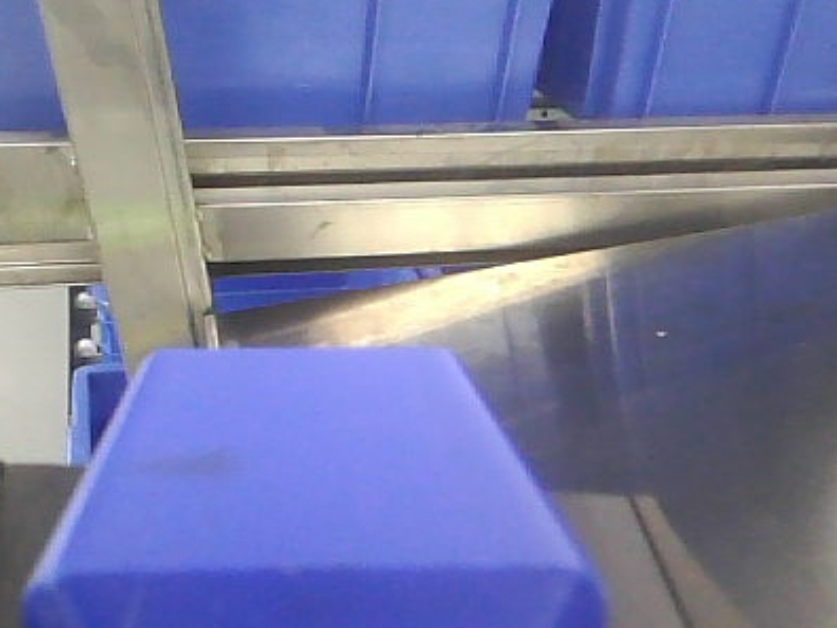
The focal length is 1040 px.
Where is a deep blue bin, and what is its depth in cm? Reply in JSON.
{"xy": [318, 612], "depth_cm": 7.1}
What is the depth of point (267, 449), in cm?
9.9
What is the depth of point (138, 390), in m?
0.116
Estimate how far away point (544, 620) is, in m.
0.069
